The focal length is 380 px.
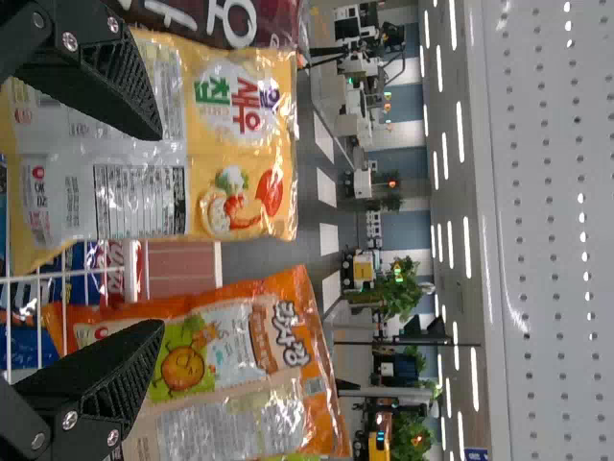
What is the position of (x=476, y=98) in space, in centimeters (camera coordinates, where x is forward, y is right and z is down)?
(32.1, 14.1, -11.1)

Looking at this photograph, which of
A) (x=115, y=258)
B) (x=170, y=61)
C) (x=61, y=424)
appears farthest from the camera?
(x=115, y=258)

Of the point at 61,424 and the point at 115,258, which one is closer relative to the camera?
the point at 61,424

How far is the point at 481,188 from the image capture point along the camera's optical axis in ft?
1.051

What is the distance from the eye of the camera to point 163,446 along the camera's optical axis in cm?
28.6

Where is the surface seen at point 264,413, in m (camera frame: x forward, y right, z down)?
(0.306, -0.038, 0.151)

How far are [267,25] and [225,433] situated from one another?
36.7 cm

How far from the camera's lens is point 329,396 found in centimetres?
32.9

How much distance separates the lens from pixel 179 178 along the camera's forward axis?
0.297m

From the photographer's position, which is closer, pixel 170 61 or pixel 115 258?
pixel 170 61

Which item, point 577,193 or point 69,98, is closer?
point 69,98

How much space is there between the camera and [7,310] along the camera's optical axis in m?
0.294

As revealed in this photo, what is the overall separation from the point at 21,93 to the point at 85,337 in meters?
0.188

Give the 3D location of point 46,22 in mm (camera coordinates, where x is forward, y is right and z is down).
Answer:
(89, -63, -49)

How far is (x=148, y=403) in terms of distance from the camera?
0.289 meters

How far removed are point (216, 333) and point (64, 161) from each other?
17.1cm

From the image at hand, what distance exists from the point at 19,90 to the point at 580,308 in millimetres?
447

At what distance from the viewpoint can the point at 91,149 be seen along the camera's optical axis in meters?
0.264

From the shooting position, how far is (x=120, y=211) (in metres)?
0.279

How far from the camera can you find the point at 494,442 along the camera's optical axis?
30.7 centimetres

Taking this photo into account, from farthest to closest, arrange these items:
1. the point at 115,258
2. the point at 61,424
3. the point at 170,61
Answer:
the point at 115,258 → the point at 170,61 → the point at 61,424

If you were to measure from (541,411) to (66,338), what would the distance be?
39.4 cm

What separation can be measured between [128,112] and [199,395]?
0.243m
